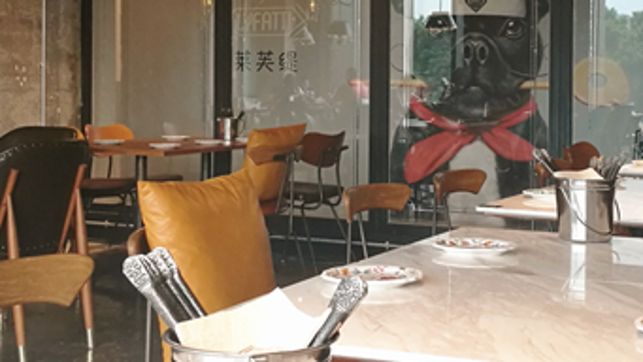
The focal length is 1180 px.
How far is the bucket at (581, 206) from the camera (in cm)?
243.0
